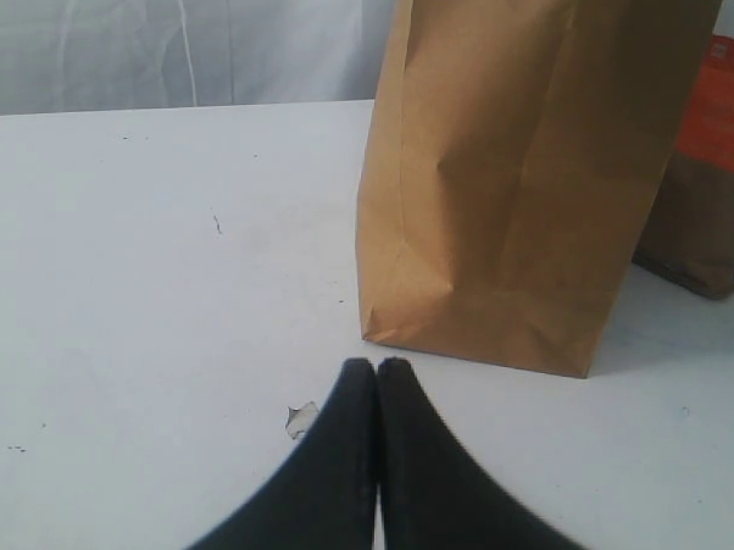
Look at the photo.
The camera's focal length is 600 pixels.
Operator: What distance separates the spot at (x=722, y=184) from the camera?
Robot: 16.0 inches.
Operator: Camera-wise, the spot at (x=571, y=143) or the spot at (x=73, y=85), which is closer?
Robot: The spot at (x=571, y=143).
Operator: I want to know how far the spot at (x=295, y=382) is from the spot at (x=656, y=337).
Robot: 9.6 inches.
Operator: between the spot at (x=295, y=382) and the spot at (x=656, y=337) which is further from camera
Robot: The spot at (x=656, y=337).
